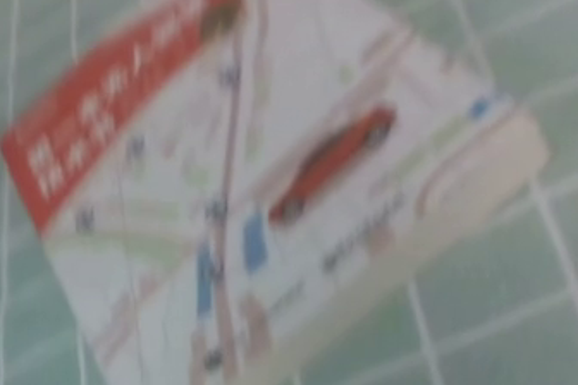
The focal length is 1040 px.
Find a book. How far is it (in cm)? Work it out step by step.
Pixel: (264, 152)
Opposite edges: (78, 319), (407, 24)
Apparent span = sqrt((407 - 78)^2 + (319 - 24)^2) = 442 px
True span: about 17.0 cm
Depth = focal length * true span / apparent span = 1040 * 17.0 / 442 = 40.0 cm
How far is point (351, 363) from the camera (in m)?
0.346
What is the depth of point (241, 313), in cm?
36.8
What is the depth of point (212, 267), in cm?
38.8
